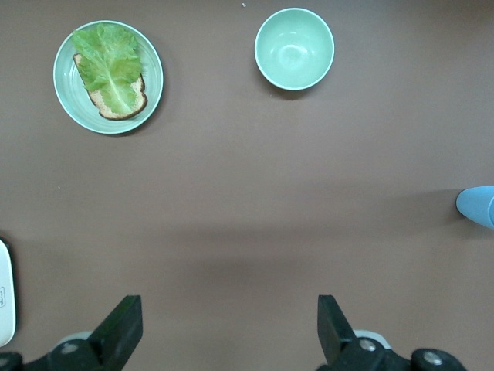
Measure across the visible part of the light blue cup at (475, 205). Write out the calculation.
Actual span ≈ 6.3 cm
Edge pixels: (475, 187), (475, 221)
Apparent span = 221 - 187 = 34 px
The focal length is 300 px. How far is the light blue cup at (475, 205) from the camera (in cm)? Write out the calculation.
Distance from the camera = focal length * actual span / apparent span = 300 * 6.3 / 34 = 55.6 cm
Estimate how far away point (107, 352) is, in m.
0.115
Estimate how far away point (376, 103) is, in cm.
56.1
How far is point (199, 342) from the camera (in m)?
0.612
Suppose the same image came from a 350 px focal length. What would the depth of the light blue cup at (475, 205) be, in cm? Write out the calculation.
Distance from the camera = focal length * actual span / apparent span = 350 * 6.3 / 34 = 64.9 cm
